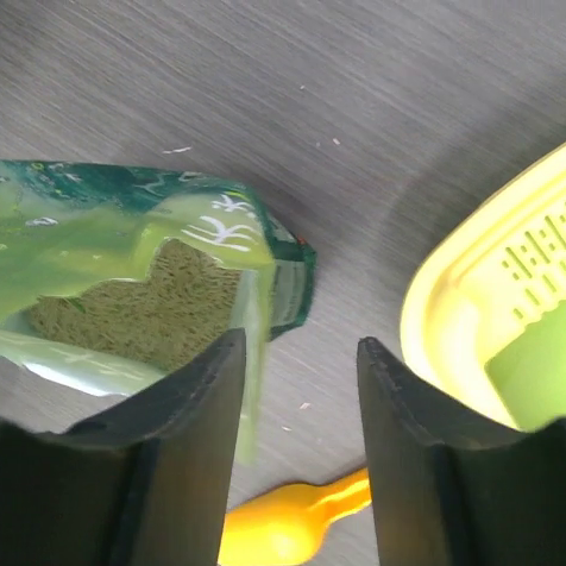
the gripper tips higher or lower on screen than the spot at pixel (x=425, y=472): higher
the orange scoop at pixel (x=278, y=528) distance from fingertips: 29 centimeters
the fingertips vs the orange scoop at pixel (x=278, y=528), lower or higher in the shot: higher
